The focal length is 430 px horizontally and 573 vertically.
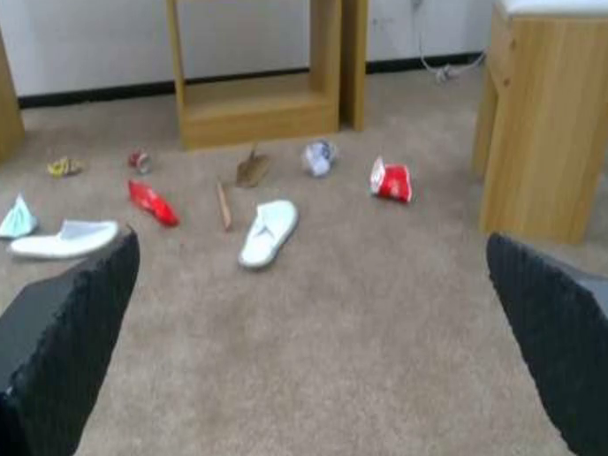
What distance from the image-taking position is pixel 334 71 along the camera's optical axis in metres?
1.548

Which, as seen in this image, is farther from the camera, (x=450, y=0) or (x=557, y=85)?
(x=450, y=0)

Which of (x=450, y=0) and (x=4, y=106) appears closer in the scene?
(x=4, y=106)

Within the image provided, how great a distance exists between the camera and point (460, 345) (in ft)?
2.658

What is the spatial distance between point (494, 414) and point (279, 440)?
0.352m

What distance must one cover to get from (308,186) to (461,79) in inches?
48.50

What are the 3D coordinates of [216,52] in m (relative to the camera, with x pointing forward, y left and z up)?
(2.038, 0.427, 0.634)

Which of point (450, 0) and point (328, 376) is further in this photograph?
point (450, 0)

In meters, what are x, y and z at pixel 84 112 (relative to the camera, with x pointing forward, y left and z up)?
(1.846, 0.985, 0.388)

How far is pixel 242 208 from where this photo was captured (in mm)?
1203

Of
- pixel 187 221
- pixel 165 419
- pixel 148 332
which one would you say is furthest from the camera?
pixel 187 221

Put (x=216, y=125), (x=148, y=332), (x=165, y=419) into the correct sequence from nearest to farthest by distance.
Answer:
(x=165, y=419), (x=148, y=332), (x=216, y=125)

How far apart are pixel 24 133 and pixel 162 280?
1.150 meters

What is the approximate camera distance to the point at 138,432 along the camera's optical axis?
660 mm

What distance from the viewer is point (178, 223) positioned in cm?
113.4

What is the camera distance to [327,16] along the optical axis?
5.090 feet

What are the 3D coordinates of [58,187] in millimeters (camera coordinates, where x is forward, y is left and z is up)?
(1309, 787, 97)

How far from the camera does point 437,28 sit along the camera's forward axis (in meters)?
2.261

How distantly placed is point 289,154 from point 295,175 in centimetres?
13.6

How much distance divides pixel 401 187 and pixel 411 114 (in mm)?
639

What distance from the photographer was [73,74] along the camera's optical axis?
75.26 inches

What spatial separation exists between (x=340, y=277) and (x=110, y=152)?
3.291ft

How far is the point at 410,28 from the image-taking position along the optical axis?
222.9cm
